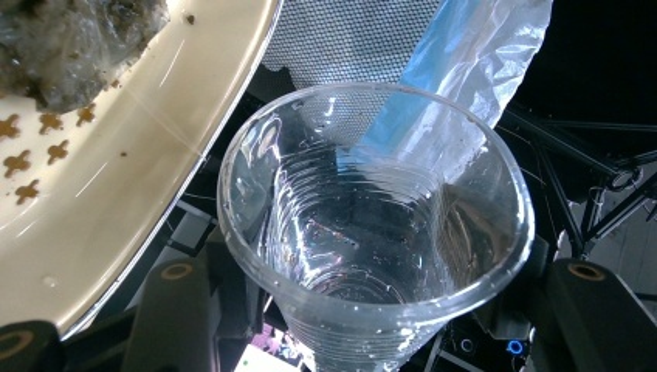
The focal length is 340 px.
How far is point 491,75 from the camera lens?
26.5cm

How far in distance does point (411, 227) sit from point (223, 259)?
3.30 inches

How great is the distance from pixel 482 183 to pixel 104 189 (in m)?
0.135

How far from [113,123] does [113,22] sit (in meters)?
0.047

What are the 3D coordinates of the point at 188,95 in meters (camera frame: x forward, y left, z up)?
(0.130, 0.054, 0.035)

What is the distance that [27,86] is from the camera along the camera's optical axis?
92mm

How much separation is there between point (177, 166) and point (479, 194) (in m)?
0.113

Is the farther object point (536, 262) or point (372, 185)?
point (372, 185)

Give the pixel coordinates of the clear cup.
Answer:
[372, 250]

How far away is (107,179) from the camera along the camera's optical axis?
0.132m

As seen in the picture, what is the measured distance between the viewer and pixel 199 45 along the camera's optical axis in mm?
124

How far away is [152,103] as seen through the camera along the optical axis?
0.131 m

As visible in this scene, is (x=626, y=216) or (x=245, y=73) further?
(x=626, y=216)

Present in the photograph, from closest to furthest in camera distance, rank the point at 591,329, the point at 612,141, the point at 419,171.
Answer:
1. the point at 591,329
2. the point at 419,171
3. the point at 612,141

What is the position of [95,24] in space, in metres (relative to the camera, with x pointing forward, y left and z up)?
(0.089, 0.062, 0.043)

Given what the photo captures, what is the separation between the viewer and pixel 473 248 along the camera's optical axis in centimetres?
9.1

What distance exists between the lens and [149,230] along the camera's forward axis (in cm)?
13.6

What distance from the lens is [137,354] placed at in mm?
50
